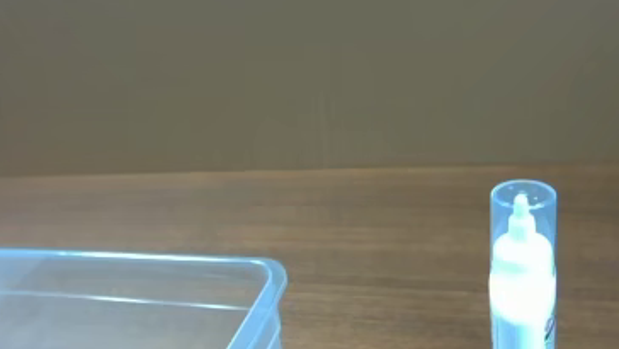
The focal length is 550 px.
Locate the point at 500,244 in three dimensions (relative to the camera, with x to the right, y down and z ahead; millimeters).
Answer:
(90, 33, 254)

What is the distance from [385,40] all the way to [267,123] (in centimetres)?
17.7

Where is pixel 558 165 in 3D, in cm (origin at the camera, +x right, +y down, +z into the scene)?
(27.1, -0.9, 58.1)

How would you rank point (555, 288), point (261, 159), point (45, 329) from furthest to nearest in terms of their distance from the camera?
point (261, 159) → point (45, 329) → point (555, 288)

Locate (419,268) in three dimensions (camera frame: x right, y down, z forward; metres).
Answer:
(0.092, 0.078, 0.454)

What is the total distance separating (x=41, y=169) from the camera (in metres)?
0.823

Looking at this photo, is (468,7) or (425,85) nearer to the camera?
(468,7)

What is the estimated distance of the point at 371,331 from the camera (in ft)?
1.289

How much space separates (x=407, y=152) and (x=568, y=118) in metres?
0.179

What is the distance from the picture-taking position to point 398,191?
0.587 metres

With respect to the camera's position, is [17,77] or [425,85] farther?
[17,77]

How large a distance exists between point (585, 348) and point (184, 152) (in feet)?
1.762

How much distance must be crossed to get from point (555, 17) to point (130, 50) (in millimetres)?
486

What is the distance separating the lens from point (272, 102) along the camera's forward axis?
2.172ft

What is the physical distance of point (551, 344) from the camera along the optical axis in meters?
0.262

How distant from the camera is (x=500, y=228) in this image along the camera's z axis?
0.256 m

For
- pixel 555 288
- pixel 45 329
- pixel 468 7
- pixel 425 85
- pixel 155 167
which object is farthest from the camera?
pixel 155 167

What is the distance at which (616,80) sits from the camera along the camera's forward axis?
21.06 inches

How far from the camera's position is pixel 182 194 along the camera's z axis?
67.7cm

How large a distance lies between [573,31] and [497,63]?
3.10 inches

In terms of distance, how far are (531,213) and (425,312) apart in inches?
7.02

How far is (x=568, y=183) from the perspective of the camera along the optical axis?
0.546 m

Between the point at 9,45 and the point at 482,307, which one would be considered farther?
the point at 9,45
